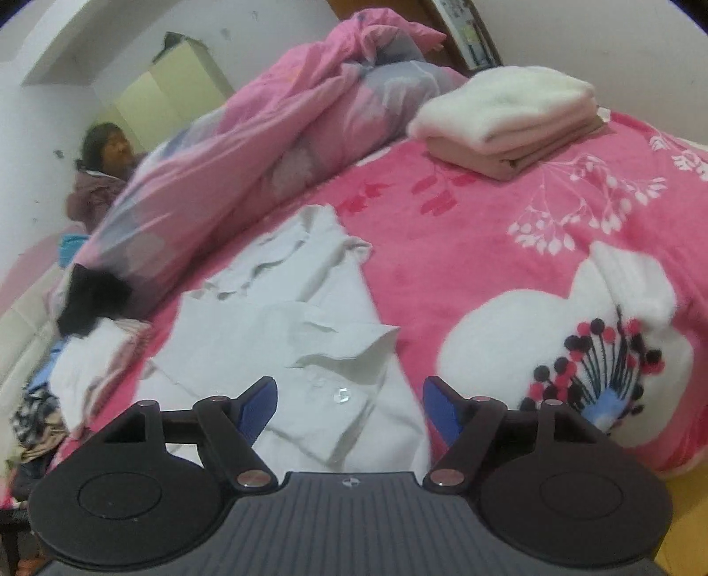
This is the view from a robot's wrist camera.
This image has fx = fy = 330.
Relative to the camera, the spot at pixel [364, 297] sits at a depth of 31.1 centimetres.
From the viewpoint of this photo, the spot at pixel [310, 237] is 50.3 centimetres away.
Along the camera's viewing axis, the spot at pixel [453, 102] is 40.2 centimetres out.
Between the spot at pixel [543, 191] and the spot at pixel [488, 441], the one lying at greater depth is the spot at pixel [543, 191].
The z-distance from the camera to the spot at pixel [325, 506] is 5.0 centimetres.
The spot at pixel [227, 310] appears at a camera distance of 48.7 centimetres.
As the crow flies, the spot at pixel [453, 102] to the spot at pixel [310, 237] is 30.1 centimetres.
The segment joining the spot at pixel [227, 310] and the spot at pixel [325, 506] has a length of 47.6 centimetres.
